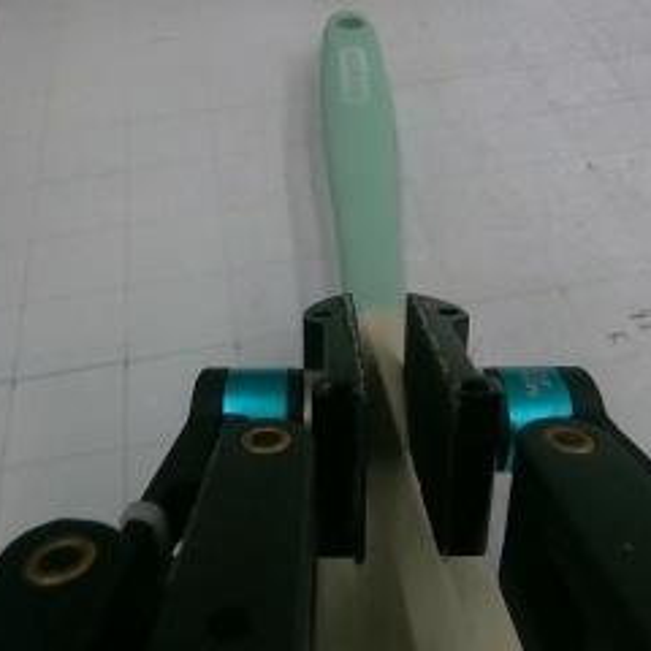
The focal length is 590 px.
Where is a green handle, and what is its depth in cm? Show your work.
Pixel: (353, 80)
Edge pixels: (328, 163), (395, 159)
Size in the image = √((395 - 328)² + (163 - 159)²) = 67 px
True size ≈ 1.6 cm
Depth = focal length × true size / size in the image = 590 × 1.6 / 67 = 14.1 cm
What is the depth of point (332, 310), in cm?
9.9
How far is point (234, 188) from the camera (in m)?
0.151
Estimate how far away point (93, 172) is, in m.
0.157
